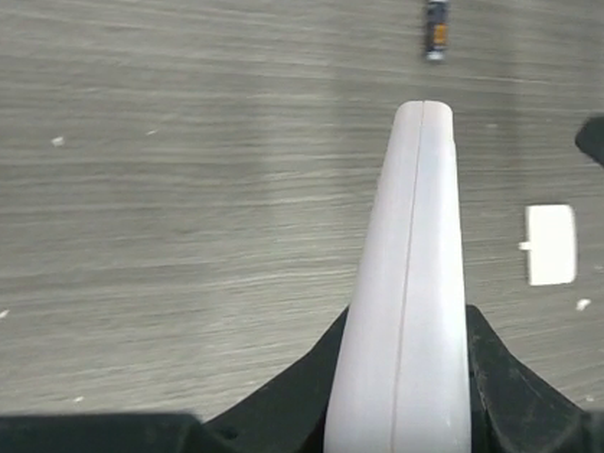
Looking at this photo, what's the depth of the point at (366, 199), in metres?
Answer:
Roughly 0.329 m from the viewpoint.
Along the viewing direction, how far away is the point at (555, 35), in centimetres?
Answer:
Looks like 37.6 cm.
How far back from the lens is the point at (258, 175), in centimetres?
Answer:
The depth is 30.9 cm.
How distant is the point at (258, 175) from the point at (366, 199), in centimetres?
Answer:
That's roughly 5.9 cm.
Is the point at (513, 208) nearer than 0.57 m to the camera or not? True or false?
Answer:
True
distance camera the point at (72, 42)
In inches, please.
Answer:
Approximately 11.2 in.
